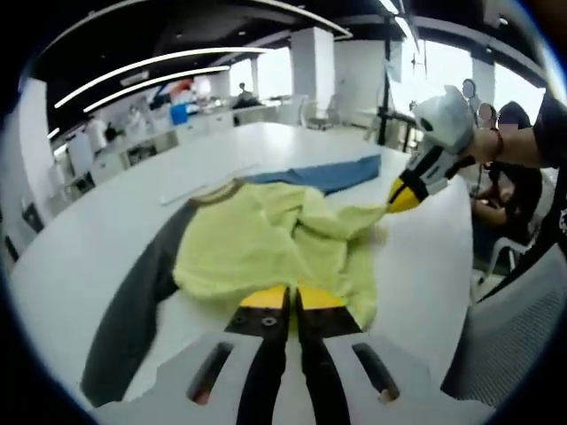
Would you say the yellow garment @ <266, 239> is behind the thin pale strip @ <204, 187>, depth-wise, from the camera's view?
no

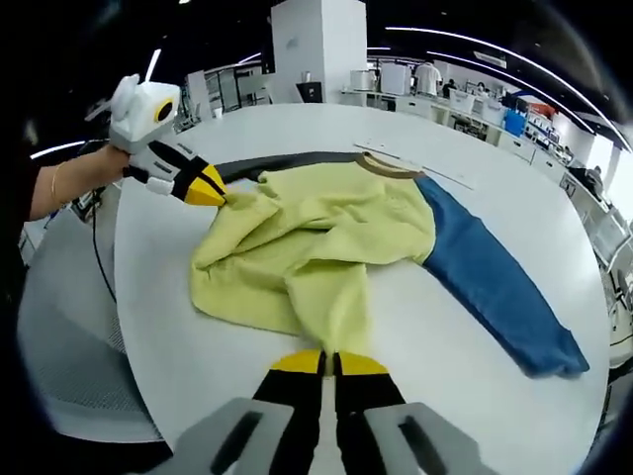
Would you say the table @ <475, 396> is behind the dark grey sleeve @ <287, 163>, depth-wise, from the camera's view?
no

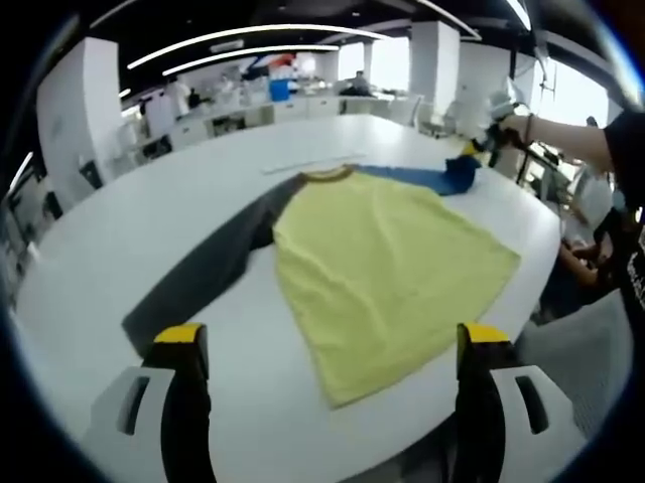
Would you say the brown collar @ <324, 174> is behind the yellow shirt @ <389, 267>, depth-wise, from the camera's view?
yes

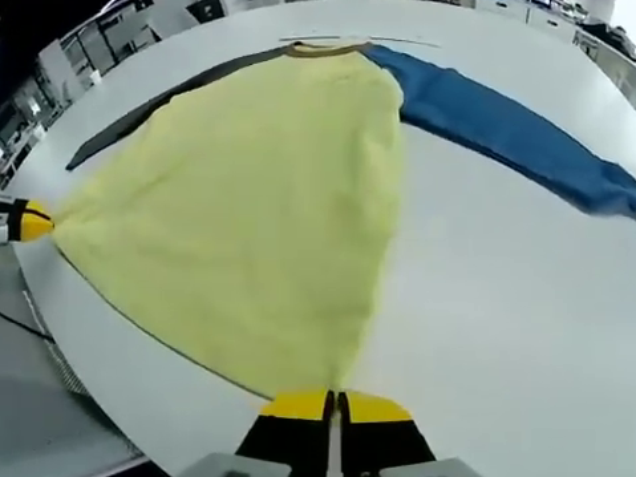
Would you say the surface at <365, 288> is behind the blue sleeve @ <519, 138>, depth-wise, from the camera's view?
no

